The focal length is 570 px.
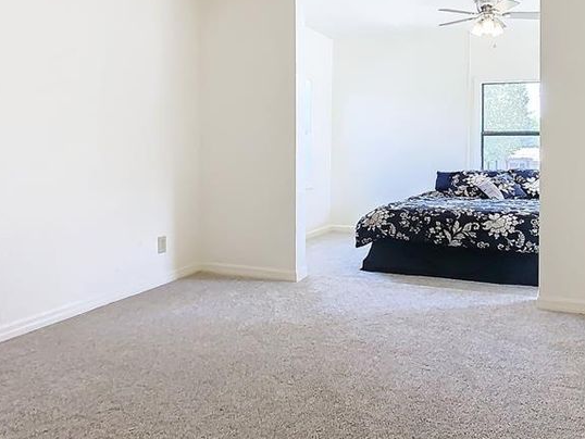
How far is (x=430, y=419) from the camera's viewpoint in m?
2.16

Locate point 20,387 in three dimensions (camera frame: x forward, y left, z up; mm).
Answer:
(2651, 1136, -694)

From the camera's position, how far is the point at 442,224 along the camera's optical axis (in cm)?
445

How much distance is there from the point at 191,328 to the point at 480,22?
143 inches

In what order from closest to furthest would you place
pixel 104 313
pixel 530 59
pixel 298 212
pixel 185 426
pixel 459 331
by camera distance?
pixel 185 426, pixel 459 331, pixel 104 313, pixel 298 212, pixel 530 59

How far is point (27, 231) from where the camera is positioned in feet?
11.1

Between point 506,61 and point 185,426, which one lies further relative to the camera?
point 506,61

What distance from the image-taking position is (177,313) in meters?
3.67

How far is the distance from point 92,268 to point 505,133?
4.72 metres

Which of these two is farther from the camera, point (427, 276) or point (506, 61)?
point (506, 61)

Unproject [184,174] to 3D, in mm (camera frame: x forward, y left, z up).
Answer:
(4547, 832, 366)

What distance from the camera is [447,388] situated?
242 cm

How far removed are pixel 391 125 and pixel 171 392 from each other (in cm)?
507

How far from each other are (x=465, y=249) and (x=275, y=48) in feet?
7.11

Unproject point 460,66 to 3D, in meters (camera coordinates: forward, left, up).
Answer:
(6.46, -2.02, 1.83)

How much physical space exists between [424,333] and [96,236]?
2.16m

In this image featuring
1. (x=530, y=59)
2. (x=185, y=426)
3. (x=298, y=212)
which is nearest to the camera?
(x=185, y=426)

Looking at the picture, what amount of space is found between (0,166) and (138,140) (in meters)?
1.05

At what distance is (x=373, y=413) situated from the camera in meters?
2.24

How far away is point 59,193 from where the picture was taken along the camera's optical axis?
11.6 feet

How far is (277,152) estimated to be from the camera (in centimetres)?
437

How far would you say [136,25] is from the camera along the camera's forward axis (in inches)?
157

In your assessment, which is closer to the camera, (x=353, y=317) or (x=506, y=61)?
(x=353, y=317)
